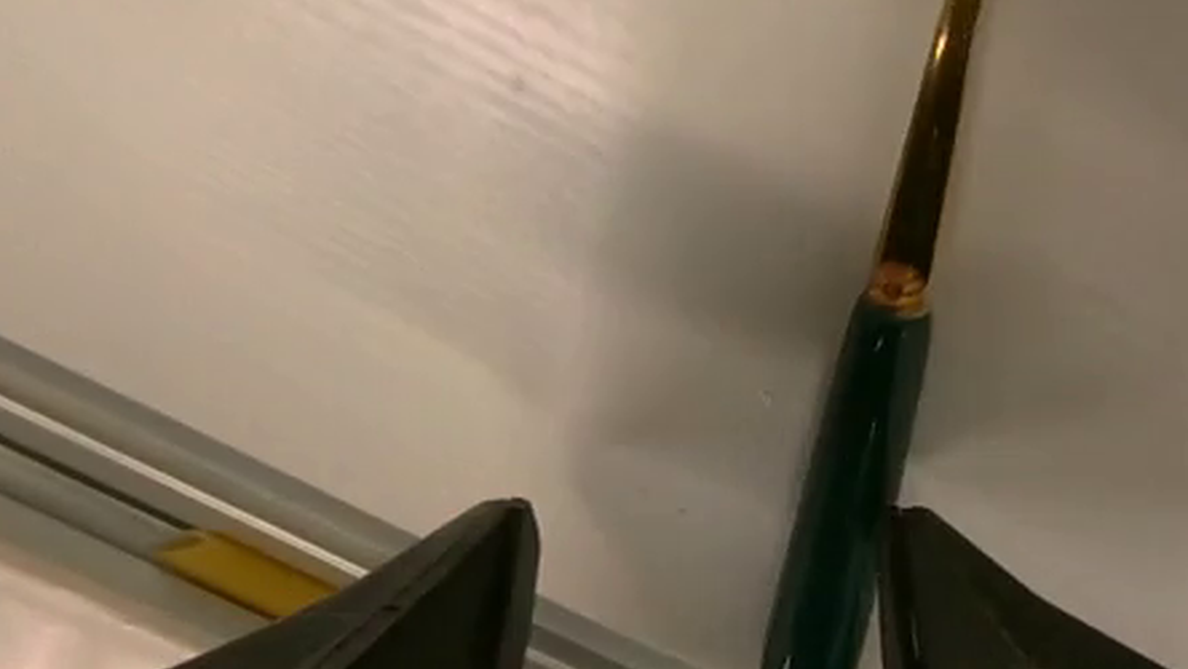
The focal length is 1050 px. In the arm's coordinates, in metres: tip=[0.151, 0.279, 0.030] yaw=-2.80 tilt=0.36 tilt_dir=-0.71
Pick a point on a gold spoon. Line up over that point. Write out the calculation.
Gold spoon: at (876, 472)
Where the gripper would land: (728, 455)
Error right in the picture ≈ 0.024 m
Error up in the picture ≈ 0.005 m
Picture right, in the arm's axes = (cos(yaw), sin(yaw)) = (cos(-2.80), sin(-2.80)) = (-0.942, -0.335)
Picture up, in the arm's axes = (-sin(yaw), cos(yaw)) = (0.335, -0.942)
Move = error right · picture right + error up · picture up = 0.024 · (-0.942, -0.335) + 0.005 · (0.335, -0.942) = (-0.021, -0.013) m
Target = tip + move = (0.151, 0.279) + (-0.021, -0.013) = (0.130, 0.266) m
Distance to move = √((-0.021)² + (-0.013)²) = 0.025 m
Lined up to begin with (within 0.02 m)? 0.025 ≥ 0.02, so no
